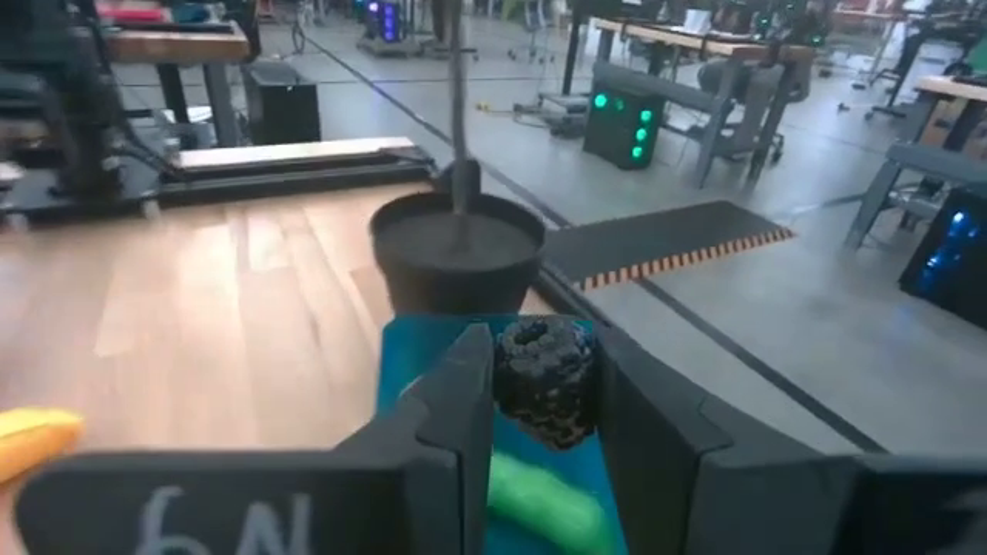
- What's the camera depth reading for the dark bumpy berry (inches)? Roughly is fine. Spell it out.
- Four inches
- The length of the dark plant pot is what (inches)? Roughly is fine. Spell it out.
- Four inches
